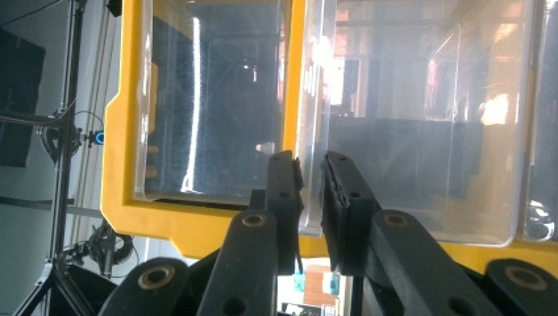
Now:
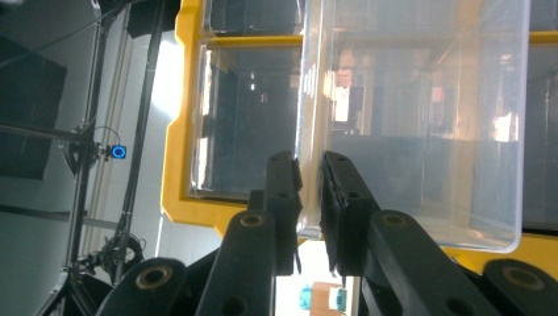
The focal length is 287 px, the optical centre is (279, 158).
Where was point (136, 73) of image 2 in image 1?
[118, 53]
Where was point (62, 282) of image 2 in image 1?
[47, 273]
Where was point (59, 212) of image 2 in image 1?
[43, 201]
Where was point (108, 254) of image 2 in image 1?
[96, 243]
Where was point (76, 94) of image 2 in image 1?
[56, 76]
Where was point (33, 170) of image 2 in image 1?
[14, 157]
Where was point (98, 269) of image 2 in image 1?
[86, 258]
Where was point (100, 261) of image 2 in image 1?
[88, 250]
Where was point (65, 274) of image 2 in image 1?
[49, 265]
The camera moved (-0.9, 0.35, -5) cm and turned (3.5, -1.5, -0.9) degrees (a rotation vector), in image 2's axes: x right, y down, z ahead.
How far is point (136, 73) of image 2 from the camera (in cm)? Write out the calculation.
Match in image 1: (118, 53)
Lens distortion: small
Corrected for the turn = (118, 53) rotated by (-3.5, 1.5, 0.9) degrees = (132, 71)
Shift in x = 132 - 136 = -4 px, too small to triangulate
Estimated depth ≈ 283.2 cm
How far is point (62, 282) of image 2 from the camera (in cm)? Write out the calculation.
Match in image 1: (47, 273)
Lens distortion: small
Corrected for the turn = (47, 273) rotated by (-3.5, 1.5, 0.9) degrees = (51, 288)
Shift in x = 51 - 62 = -11 px
Pixels from centre = 51 - 279 = -228 px
Depth = (focal length · move right - pixels from centre · move ahead) / shift = (287 · (-0.9) - (-228) · (-5)) / (-11) = (-258.3 - 1140) / (-11) = -1398.3 / (-11) = 127.1 cm
